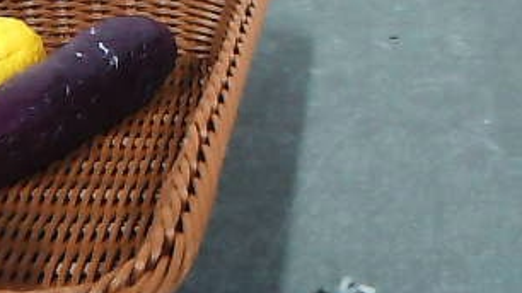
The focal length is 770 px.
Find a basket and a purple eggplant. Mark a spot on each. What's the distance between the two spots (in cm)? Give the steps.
Basket: at (92, 241), depth ≈ 31.0 cm
Purple eggplant: at (98, 79), depth ≈ 34.3 cm
Gap in the image plane ≈ 6.9 cm
Depth gap = 34.3 − 31.0 = 3.3 cm
Total distance = √(gap in the image plane² + depth gap²) = √(6.9² + 3.3²) = 7.6 cm
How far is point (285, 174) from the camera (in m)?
0.365
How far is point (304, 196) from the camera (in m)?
0.351
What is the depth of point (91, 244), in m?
0.308
